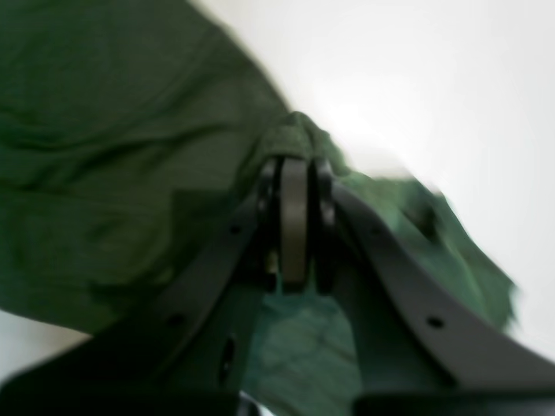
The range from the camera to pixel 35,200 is 7.7 inches.
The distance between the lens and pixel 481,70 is 9.0 inches.
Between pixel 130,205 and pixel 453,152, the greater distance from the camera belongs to pixel 453,152.
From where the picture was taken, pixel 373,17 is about 8.6 inches away.
